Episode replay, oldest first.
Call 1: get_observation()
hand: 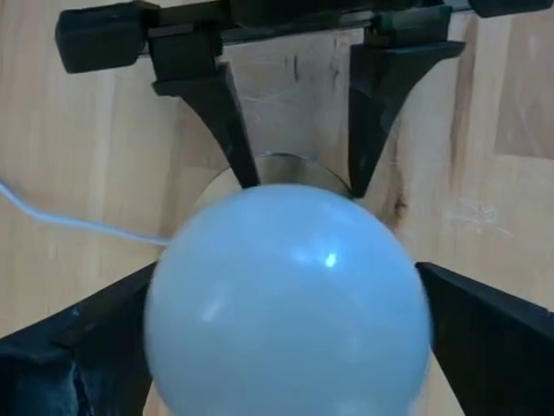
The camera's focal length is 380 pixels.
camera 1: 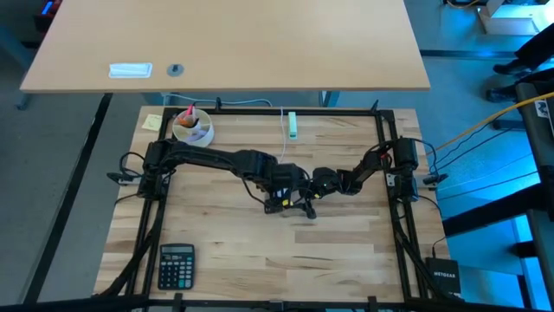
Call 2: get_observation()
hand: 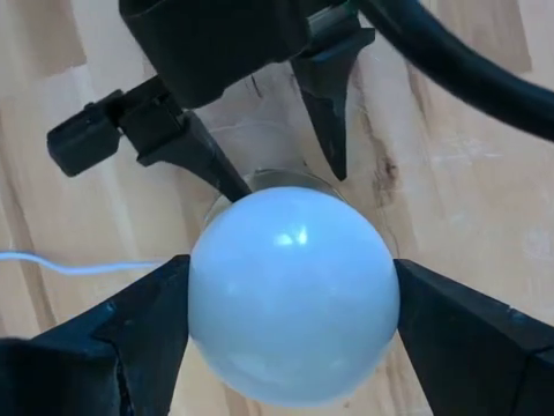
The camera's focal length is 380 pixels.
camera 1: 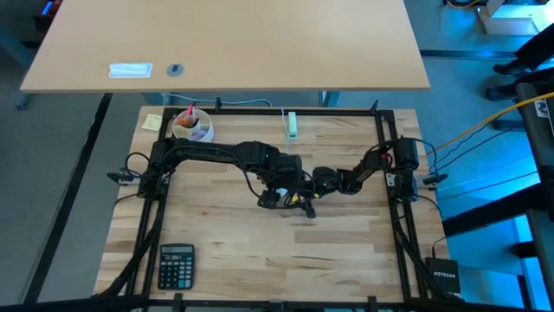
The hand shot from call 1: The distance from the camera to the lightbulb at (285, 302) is 72 millimetres.
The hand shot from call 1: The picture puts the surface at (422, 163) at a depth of 218 millimetres.
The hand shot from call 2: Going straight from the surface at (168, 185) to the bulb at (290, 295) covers 167 millimetres.
